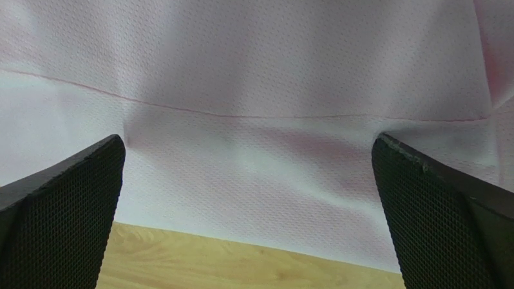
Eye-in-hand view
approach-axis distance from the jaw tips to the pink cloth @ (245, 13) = 2.7cm.
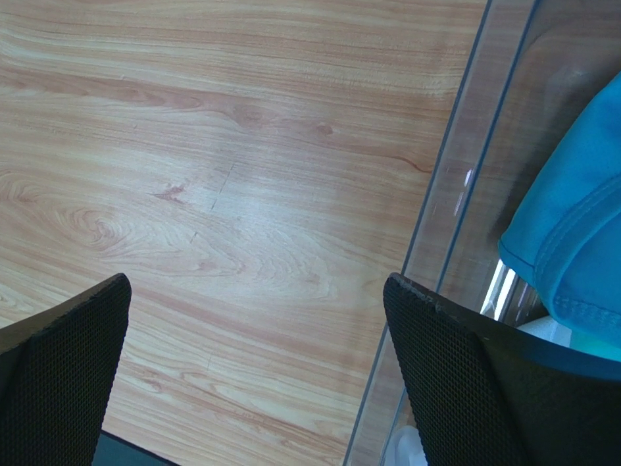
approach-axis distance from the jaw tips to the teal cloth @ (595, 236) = 2.1cm.
